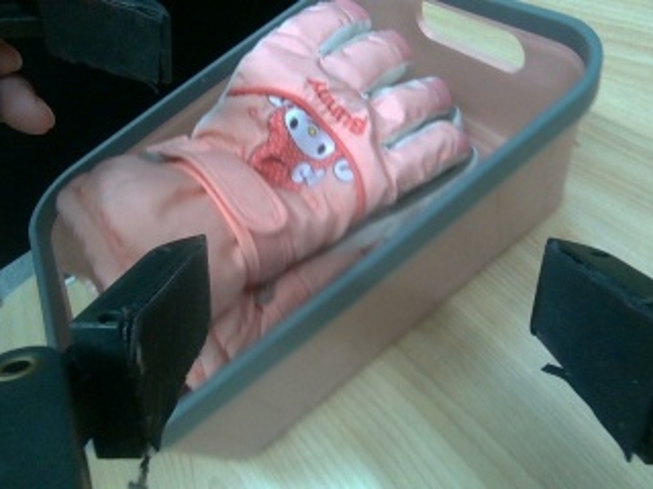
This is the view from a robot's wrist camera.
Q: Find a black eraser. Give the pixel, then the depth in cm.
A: Black eraser not found
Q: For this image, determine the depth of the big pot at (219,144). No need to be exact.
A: Not found
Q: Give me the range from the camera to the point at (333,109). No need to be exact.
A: Approximately 19 cm
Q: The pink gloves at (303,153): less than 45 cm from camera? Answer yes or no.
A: Yes
